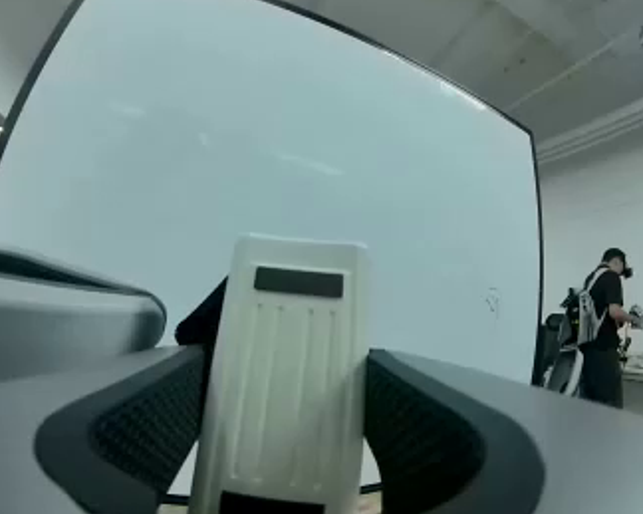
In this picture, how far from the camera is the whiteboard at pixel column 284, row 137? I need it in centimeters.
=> 52.1 centimeters.
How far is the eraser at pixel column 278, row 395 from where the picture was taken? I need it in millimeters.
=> 92 millimeters.
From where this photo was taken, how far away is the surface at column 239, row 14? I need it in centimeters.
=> 49.6 centimeters.
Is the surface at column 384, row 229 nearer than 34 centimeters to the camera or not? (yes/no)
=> No.
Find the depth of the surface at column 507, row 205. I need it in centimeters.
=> 77.6 centimeters.
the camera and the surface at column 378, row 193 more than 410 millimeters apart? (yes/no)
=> Yes.
